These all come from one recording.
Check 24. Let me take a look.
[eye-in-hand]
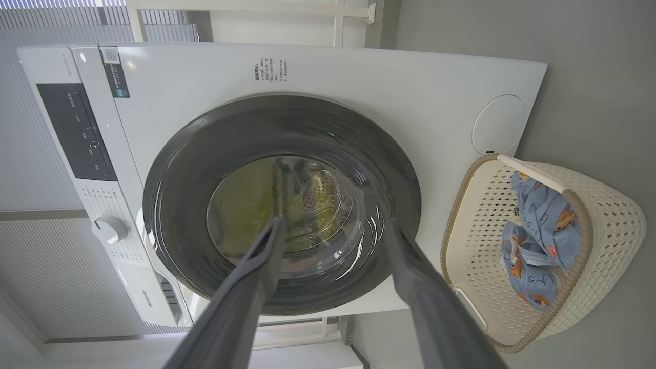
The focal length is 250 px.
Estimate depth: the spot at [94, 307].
1.987m
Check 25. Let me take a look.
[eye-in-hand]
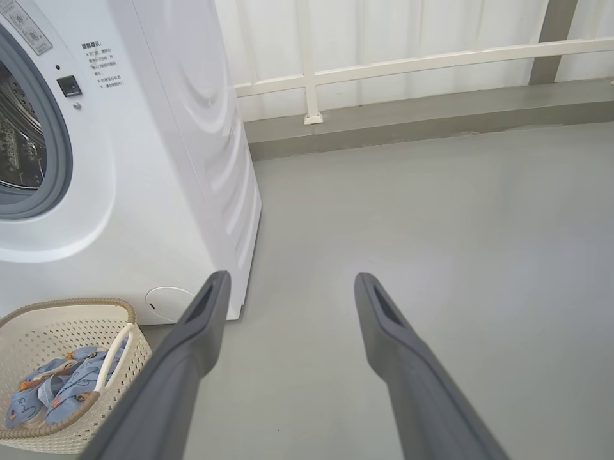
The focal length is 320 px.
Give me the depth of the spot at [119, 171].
0.405m
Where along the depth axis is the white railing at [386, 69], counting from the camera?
1.221m
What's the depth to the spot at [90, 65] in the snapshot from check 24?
0.325m
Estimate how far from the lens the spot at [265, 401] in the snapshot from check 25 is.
0.496m
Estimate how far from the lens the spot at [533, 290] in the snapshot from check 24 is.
0.365m
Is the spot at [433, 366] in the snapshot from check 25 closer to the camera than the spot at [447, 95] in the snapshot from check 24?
yep
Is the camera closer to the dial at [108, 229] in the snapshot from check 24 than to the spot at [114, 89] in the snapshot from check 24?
nope
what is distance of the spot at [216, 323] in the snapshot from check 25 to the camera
0.085m
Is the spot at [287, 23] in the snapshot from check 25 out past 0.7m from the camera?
yep
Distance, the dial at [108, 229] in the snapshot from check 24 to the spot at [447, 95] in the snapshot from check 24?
0.626m
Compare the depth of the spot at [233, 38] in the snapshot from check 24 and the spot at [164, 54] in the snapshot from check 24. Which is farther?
the spot at [233, 38] in the snapshot from check 24
